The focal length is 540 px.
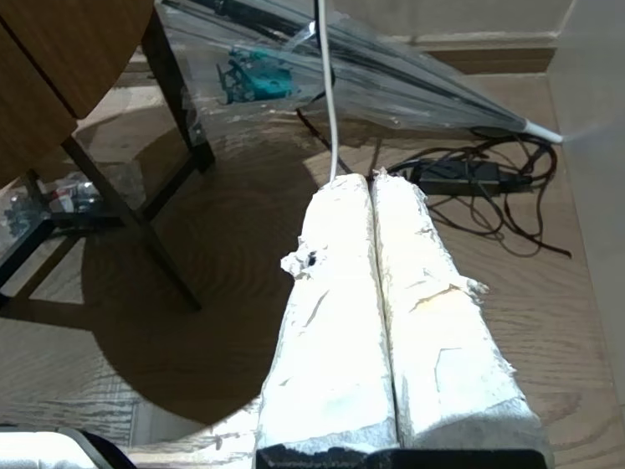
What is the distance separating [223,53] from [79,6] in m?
0.419

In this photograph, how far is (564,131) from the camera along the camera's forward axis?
79.4 centimetres

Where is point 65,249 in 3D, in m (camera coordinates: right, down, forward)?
(-0.361, 0.022, 0.787)

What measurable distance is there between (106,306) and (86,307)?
29 millimetres

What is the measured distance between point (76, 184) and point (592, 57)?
0.748 meters

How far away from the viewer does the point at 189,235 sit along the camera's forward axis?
2.563 feet

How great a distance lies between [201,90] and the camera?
712 millimetres

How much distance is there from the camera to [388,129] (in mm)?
833

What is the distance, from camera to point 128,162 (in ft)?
2.787

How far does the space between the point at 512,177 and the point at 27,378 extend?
2.381ft

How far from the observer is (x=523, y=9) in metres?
0.755

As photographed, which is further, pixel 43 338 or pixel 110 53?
pixel 43 338

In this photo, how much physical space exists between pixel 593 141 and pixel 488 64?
0.233 m

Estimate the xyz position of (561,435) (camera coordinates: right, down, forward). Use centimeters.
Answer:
(30.6, 24.7, 66.0)

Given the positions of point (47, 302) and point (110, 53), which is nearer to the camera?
point (110, 53)

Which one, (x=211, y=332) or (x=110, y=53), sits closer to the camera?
(x=110, y=53)

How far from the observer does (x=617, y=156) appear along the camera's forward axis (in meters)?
0.634

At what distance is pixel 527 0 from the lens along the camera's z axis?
29.16 inches

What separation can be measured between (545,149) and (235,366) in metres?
0.548

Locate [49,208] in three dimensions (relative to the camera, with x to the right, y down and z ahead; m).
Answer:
(-0.376, -0.037, 0.768)

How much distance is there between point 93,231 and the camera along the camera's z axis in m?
0.795
